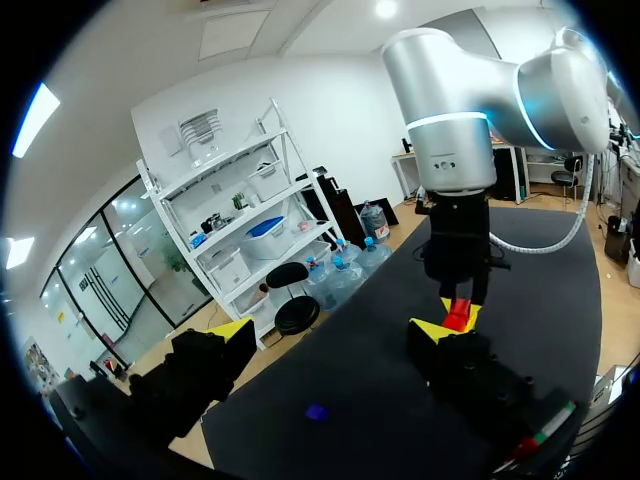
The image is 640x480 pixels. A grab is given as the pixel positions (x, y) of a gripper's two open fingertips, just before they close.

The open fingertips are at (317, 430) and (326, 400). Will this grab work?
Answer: Yes

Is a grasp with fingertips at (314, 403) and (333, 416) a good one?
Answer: Yes

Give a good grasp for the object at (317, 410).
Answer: [[313, 426], [325, 403]]

